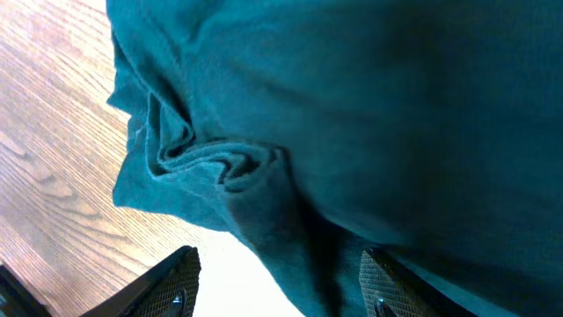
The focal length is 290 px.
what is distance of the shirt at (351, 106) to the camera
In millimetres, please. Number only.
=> 99
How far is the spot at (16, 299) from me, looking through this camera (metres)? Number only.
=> 0.341
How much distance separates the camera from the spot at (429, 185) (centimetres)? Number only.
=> 9.8
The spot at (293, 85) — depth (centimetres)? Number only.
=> 10.5
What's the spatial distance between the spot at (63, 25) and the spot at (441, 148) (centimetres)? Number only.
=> 23.9
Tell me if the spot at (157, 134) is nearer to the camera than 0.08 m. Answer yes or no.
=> no
